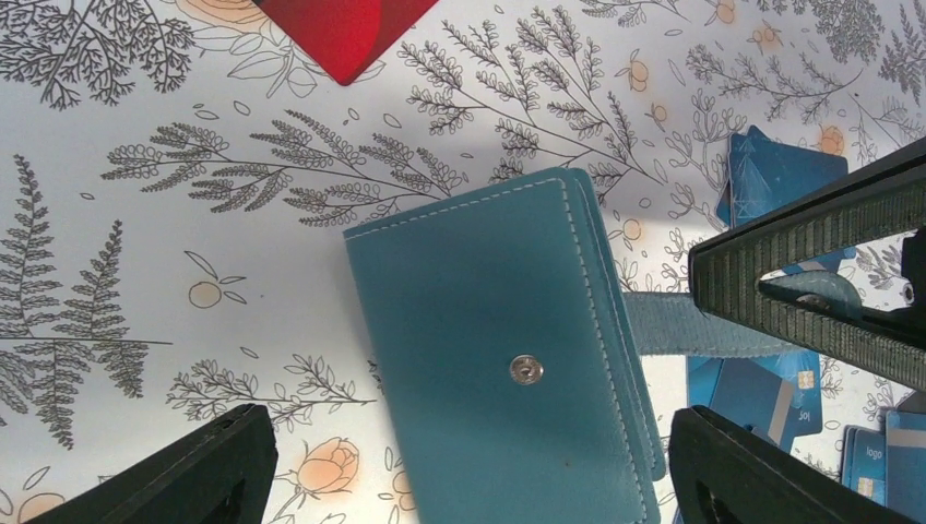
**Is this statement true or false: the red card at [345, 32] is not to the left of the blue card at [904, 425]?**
False

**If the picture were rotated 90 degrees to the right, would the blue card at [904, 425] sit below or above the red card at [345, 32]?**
Below

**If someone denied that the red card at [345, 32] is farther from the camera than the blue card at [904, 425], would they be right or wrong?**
Right

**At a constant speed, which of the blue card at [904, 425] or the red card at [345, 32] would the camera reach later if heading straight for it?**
The blue card

